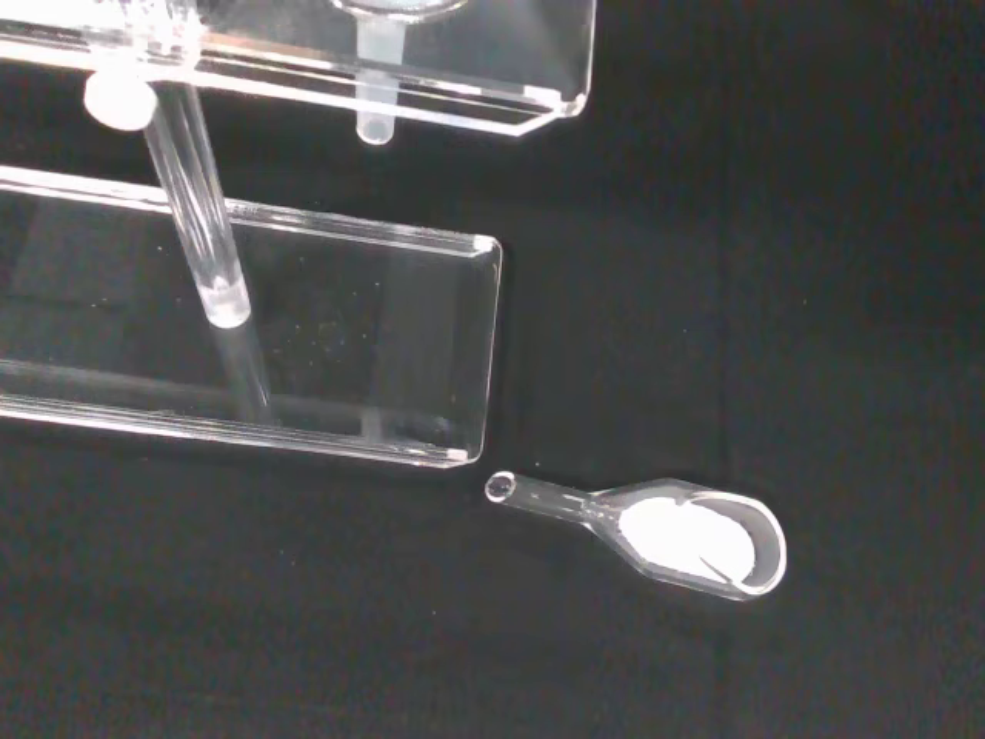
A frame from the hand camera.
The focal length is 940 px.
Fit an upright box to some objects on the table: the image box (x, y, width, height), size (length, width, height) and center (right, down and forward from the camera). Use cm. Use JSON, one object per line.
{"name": "clear glass scoop", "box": [486, 471, 300, 129], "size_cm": [10.7, 3.4, 1.6], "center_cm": [5.2, 5.4, 33.6]}

